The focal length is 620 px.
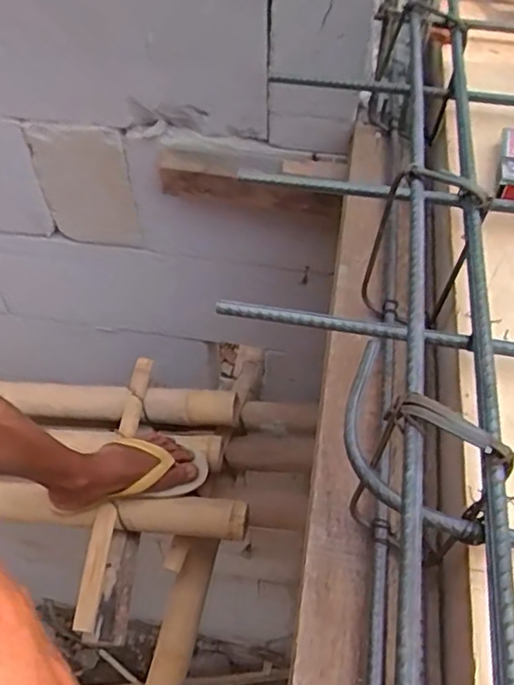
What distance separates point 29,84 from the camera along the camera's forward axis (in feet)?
2.55

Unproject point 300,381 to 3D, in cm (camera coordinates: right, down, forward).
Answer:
(7.8, 7.0, 111.3)

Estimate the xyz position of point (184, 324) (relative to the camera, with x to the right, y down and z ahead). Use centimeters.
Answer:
(-12.3, -3.0, 106.3)

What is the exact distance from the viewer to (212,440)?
0.97 metres

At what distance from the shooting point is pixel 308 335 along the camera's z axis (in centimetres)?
95.6

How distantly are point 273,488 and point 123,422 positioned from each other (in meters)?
0.28

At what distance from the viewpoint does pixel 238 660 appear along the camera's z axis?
2473 millimetres

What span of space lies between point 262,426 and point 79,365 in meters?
0.38

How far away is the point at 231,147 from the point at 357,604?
584mm

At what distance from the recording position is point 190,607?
3.289ft

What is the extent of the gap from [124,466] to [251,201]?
1.315 ft

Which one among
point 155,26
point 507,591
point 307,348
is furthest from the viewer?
point 307,348

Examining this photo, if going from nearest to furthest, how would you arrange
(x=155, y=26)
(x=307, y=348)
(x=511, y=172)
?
(x=511, y=172) → (x=155, y=26) → (x=307, y=348)

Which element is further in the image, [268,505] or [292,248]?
[268,505]

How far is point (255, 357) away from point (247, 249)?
0.968 feet

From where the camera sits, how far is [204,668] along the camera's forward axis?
8.280 ft

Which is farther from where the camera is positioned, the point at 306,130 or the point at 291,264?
the point at 291,264

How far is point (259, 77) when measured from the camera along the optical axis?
0.73 metres

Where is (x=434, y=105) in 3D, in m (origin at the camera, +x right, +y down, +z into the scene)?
(0.183, -0.243, 0.660)

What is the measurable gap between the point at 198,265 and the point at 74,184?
20.6 centimetres

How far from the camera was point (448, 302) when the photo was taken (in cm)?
51.9

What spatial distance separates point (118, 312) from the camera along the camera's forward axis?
1080 millimetres

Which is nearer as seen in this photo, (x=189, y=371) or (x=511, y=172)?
(x=511, y=172)
